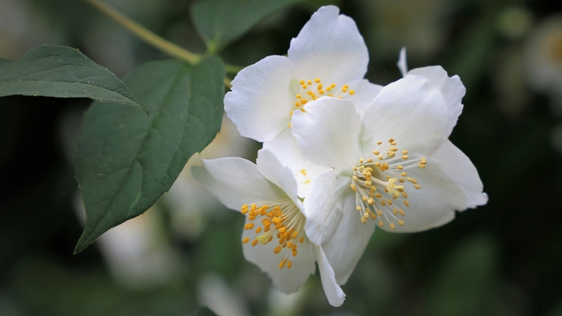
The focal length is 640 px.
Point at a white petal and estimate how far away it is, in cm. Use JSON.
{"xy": [235, 182], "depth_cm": 12.9}
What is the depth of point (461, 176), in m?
0.133
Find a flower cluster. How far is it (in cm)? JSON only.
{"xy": [339, 155], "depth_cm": 12.9}
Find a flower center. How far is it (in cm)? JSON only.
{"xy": [383, 189], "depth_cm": 13.5}
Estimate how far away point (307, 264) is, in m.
0.135
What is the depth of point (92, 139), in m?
0.128
